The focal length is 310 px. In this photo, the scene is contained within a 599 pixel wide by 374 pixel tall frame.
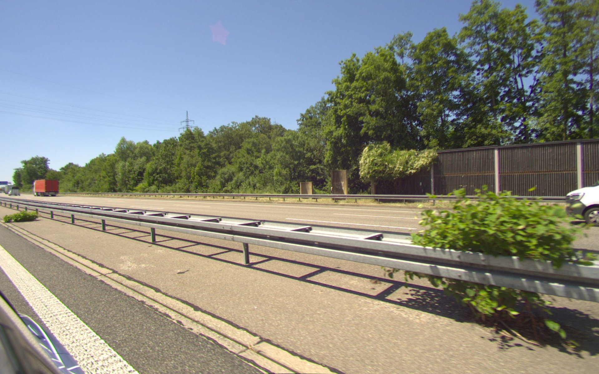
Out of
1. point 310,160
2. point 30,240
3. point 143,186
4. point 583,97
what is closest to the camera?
point 30,240

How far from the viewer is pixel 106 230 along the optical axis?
11133 mm

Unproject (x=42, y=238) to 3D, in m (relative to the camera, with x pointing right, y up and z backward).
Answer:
(-7.92, -1.61, -9.78)

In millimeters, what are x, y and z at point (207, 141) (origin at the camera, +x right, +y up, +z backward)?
(-16018, 7922, -57398)

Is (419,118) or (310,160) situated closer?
(419,118)

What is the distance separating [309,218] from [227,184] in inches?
1146

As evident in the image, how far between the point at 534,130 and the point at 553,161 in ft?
26.7

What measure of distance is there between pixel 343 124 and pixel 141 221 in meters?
24.2

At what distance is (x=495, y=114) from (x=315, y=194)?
15.0 meters

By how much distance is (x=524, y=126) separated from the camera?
2473 centimetres

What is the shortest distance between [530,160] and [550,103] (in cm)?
391

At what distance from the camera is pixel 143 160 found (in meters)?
61.3

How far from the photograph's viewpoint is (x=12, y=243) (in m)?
8.92

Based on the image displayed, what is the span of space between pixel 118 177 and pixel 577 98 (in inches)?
2644

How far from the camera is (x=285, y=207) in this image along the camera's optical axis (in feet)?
77.4

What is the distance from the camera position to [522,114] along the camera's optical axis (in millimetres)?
22404

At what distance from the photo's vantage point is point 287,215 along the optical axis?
15764mm

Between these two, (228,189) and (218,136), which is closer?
(228,189)

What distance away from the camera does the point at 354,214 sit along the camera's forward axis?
16749 millimetres

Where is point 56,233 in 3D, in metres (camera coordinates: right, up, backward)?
(-8.24, -1.61, -10.77)

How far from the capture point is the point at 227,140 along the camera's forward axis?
7163cm

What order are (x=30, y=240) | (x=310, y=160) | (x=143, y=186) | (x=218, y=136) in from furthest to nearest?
(x=218, y=136) > (x=143, y=186) > (x=310, y=160) > (x=30, y=240)

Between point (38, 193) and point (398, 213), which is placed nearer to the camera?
point (398, 213)
